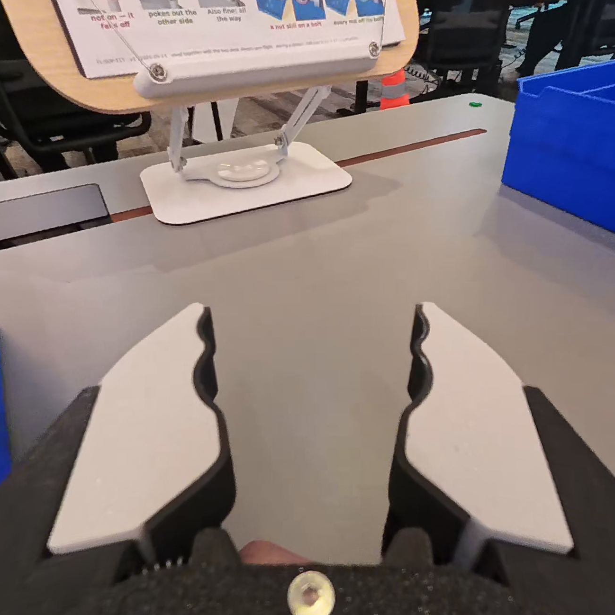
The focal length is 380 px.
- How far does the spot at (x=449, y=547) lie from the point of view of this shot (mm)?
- 64 mm
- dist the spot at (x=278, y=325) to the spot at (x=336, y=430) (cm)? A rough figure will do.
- 10 cm
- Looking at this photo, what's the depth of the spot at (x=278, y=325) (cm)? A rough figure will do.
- 28 cm
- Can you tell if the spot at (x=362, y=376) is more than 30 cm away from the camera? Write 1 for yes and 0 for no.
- 0
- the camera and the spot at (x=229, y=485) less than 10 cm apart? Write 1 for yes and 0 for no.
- 1
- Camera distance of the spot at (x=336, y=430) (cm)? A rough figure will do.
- 21 cm
